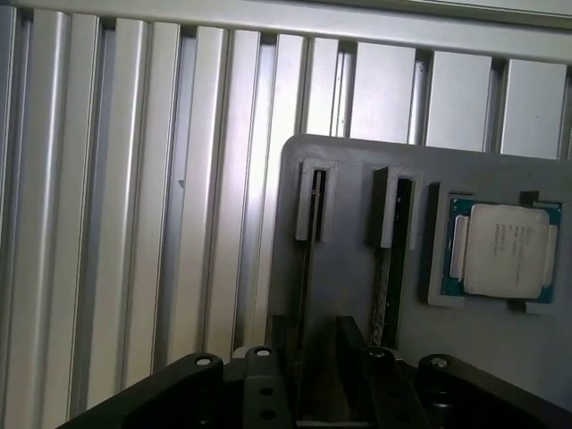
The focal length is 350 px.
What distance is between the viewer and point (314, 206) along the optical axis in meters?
0.153

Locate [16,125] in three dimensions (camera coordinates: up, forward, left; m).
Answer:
(0.048, 0.177, 0.137)

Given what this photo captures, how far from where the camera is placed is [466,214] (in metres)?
0.162

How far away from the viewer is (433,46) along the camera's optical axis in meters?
0.180

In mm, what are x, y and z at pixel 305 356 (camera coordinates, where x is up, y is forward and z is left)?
(-67, 172, -10)

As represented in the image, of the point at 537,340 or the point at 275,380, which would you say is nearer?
the point at 275,380

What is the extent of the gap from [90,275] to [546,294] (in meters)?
0.224

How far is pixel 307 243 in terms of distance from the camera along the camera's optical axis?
0.540 feet

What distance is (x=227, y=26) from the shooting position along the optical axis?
0.178 m

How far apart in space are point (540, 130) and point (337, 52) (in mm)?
114

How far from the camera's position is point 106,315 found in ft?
0.586

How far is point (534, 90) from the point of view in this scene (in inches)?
7.15

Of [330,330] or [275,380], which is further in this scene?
[330,330]

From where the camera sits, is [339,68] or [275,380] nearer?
[275,380]

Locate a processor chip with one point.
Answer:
(500, 250)

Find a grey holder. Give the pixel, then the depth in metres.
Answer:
[357, 162], 0.171 metres

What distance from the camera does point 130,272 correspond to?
181mm

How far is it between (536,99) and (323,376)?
7.07 inches

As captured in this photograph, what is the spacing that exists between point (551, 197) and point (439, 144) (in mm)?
57
